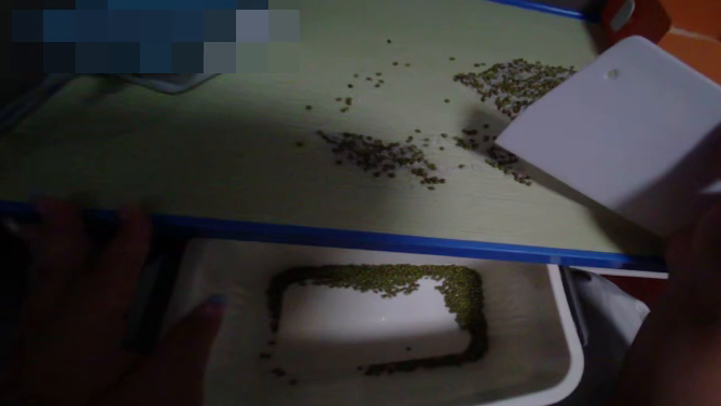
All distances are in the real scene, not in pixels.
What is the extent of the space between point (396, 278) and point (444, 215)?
155 millimetres

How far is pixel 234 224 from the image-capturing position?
207mm

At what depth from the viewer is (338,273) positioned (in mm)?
325

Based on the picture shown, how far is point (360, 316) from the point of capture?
0.305 metres

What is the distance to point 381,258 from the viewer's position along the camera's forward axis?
334 mm

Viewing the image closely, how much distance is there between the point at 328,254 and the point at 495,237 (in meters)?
0.187

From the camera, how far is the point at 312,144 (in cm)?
23.7

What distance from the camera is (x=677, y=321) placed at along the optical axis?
0.465 ft

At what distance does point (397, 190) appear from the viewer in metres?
0.213

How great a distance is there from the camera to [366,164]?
225 millimetres

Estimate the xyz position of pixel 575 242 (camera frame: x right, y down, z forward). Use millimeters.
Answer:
(126, 31, 176)

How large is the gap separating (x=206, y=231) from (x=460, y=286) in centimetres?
22.2

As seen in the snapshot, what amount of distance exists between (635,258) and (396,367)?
0.226 meters

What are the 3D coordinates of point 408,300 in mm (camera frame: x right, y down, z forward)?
(42, 121, 314)

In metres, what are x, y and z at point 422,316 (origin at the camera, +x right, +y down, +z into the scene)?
(0.054, 0.139, 0.305)

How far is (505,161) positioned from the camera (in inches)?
8.76

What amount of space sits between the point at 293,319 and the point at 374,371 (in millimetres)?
88

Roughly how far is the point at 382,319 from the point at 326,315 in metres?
0.047
